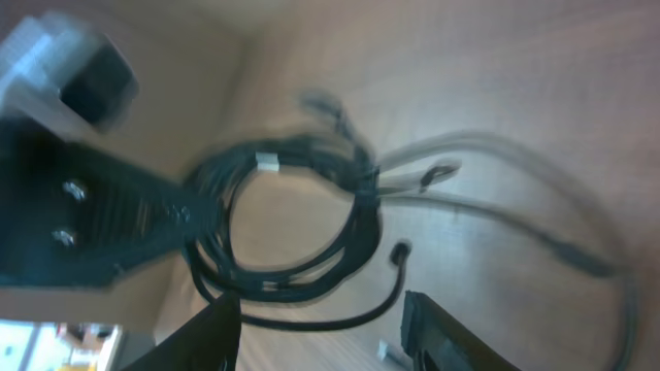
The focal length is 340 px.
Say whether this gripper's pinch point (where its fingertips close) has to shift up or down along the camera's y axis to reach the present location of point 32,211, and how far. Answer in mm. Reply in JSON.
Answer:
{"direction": "up", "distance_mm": 24}

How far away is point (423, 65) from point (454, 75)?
44 millimetres

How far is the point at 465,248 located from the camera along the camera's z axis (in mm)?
241

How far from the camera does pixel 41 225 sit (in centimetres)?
13.7

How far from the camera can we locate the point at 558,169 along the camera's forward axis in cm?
20.8

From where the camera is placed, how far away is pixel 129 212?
14.9cm

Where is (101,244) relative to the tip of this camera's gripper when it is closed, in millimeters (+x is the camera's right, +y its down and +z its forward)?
(-95, -9, 46)

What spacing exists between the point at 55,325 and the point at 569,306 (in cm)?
92.0

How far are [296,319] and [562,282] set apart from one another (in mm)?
267

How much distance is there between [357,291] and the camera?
313 millimetres

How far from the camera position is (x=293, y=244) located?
0.420m

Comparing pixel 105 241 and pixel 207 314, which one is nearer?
pixel 207 314

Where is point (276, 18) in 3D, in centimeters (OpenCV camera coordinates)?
(-11.0, -36.6, 73.3)

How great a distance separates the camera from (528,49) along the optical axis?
246 mm

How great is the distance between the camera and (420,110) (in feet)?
1.035

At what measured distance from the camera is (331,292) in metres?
0.340

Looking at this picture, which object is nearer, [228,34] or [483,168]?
[483,168]

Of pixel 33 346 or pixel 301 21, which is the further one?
pixel 33 346

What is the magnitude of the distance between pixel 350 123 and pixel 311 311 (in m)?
0.218

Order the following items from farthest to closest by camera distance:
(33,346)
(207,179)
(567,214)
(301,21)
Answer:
(33,346), (301,21), (567,214), (207,179)

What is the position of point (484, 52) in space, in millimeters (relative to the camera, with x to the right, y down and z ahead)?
(131, -111, 277)

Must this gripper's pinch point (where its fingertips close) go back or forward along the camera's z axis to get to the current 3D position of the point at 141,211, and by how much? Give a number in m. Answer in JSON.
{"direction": "forward", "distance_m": 0.055}

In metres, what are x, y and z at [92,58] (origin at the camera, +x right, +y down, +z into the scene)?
(-0.125, -0.067, 0.176)

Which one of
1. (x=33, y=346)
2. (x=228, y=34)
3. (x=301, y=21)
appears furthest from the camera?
(x=33, y=346)

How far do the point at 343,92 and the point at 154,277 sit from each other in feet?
2.169

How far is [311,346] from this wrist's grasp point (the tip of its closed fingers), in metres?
0.278

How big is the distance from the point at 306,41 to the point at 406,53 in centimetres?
26.7
